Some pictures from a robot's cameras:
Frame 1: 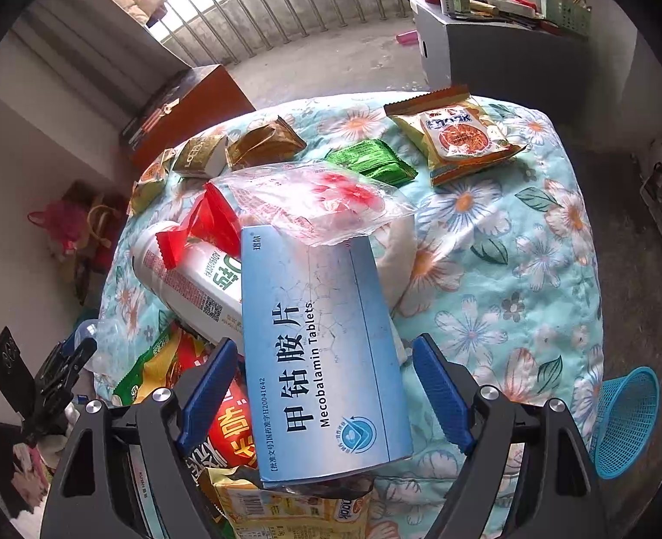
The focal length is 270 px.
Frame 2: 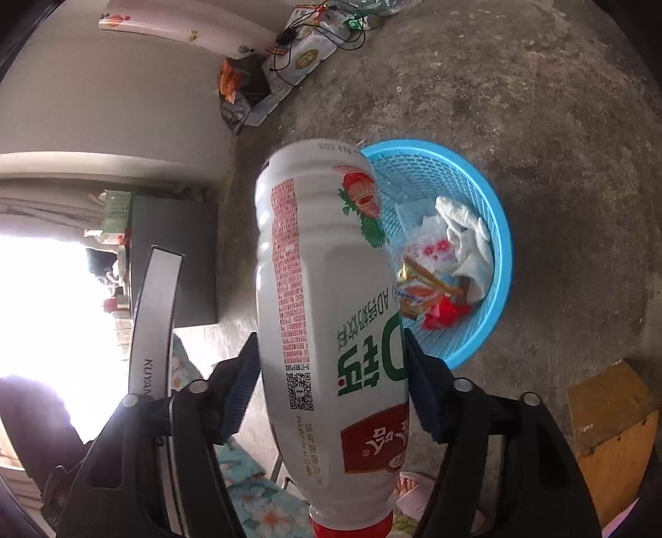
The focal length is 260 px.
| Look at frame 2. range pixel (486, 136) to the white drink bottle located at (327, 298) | 44.9 cm |
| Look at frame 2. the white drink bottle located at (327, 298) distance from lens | 8.1 cm |
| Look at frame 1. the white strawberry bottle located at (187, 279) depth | 16.0 cm |
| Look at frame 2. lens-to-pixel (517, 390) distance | 30.2 cm |
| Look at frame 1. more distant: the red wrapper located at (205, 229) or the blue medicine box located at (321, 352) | the red wrapper |
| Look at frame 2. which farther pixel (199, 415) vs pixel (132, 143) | pixel (132, 143) |
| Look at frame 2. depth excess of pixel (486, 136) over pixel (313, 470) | 25.8 cm |
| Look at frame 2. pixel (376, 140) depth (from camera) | 49.9 cm |
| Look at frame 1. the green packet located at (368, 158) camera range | 19.9 cm |
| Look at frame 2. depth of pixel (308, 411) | 7.8 cm |
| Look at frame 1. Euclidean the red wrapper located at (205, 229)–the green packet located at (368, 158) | 13.8 cm |
